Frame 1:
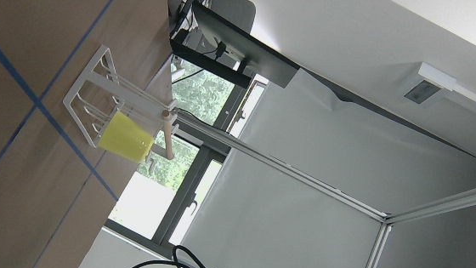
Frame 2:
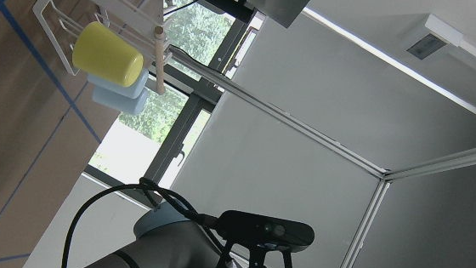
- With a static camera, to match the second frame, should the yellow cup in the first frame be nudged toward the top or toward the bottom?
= toward the top
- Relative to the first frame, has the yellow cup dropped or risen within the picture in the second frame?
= risen
